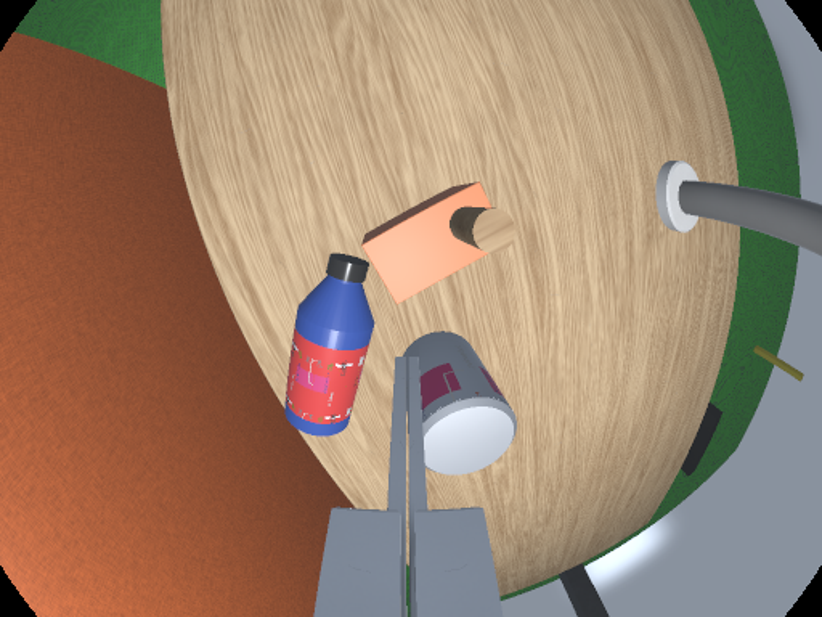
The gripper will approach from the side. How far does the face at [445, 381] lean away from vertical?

0 degrees.

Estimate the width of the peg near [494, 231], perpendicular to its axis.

2.2 centimeters.

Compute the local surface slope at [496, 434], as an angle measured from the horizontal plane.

0 degrees.

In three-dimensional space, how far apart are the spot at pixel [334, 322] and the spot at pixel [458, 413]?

10.1 centimeters.

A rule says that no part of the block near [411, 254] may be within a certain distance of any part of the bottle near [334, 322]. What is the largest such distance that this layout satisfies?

0.6 centimeters.

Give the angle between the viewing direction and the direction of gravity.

21 degrees.

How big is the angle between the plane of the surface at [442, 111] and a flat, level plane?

0 degrees.

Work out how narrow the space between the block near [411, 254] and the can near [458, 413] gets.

5.9 centimeters.

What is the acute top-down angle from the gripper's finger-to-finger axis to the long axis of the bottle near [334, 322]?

73 degrees.

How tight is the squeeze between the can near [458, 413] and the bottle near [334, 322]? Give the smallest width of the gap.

3.5 centimeters.

